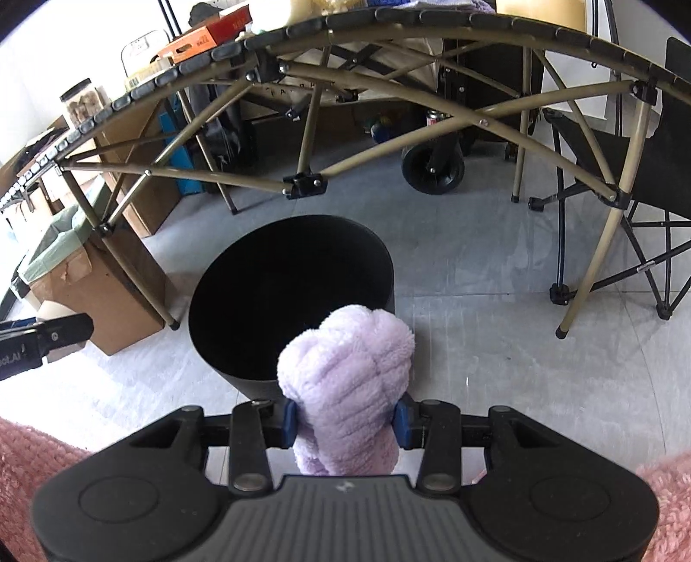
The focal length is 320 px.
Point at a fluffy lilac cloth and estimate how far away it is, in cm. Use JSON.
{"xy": [344, 371], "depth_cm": 10.5}
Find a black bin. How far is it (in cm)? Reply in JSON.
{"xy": [274, 285], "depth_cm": 42.5}
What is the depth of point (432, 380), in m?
0.508
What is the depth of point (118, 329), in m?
0.623
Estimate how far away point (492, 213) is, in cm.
72.5
